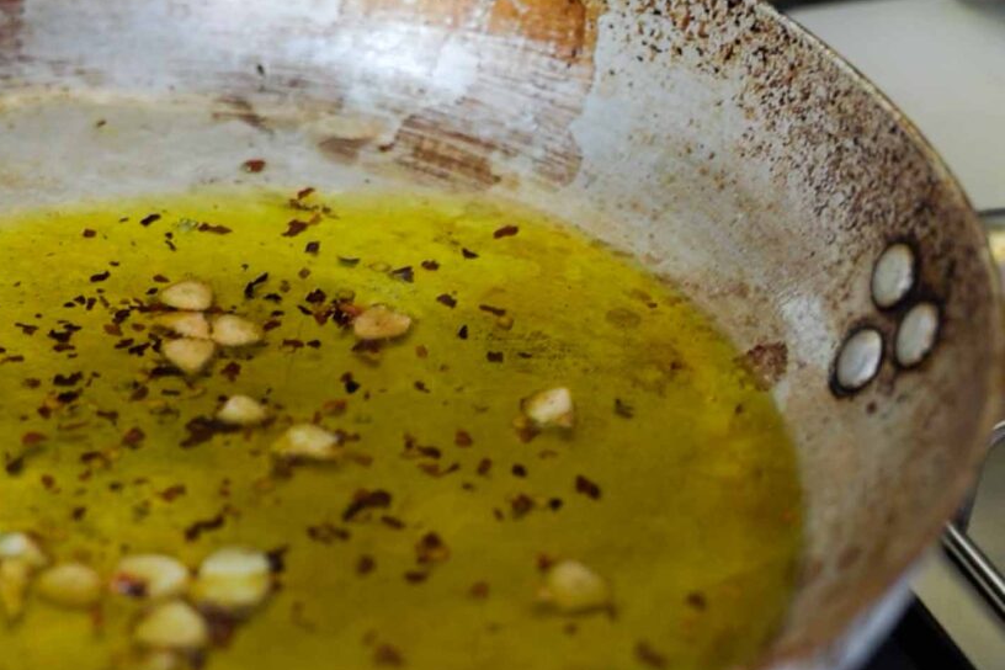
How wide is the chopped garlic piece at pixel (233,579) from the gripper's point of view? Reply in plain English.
1.3 cm wide.
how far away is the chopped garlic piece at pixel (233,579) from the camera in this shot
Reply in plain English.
Estimated at 43.8 cm.
